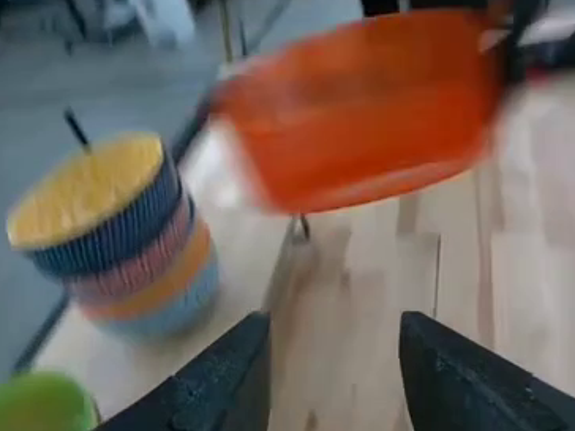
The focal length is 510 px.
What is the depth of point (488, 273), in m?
0.438
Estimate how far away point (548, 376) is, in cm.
36.2
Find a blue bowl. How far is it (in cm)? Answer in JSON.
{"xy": [122, 236], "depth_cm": 32.4}
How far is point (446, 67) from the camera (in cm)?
18.6
